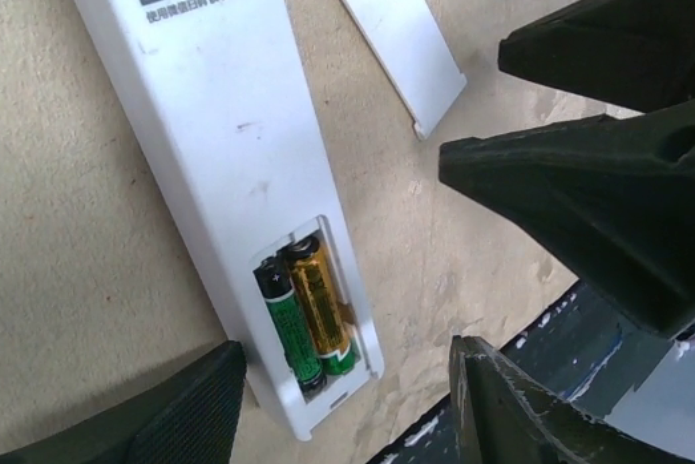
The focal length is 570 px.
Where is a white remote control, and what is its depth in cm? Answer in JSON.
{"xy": [213, 103], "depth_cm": 11.3}
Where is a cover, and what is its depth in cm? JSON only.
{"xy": [399, 28], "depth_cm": 16.9}
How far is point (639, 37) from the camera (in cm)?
16.3
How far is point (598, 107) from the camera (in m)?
0.268
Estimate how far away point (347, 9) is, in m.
0.156
